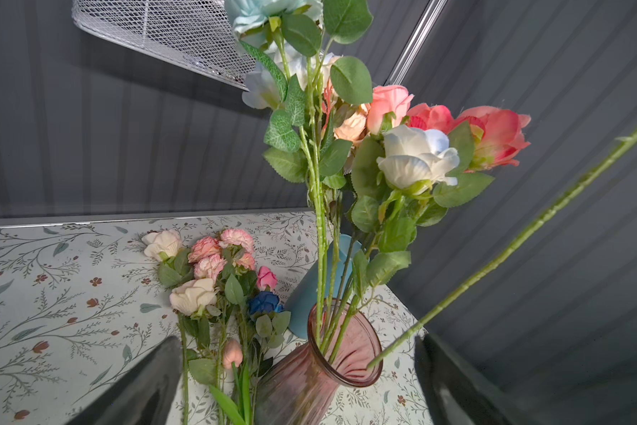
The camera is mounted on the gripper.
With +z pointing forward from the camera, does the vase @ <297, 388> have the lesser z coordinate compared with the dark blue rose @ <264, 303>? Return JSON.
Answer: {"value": "yes"}
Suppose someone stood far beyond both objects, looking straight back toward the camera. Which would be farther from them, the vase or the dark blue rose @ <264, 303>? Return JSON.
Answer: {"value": "the vase"}
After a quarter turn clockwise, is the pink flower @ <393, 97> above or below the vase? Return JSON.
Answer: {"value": "below"}
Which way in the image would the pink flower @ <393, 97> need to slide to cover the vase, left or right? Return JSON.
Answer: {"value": "left"}
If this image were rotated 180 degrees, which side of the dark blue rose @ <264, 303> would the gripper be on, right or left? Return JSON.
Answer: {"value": "left"}
